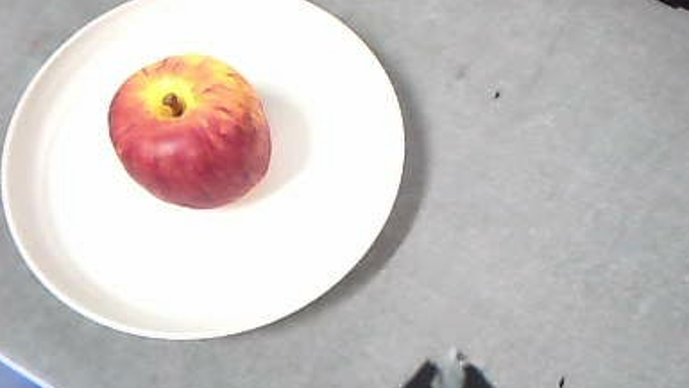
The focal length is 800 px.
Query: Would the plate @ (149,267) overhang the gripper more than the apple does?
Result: yes
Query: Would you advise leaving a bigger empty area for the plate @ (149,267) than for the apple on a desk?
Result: yes
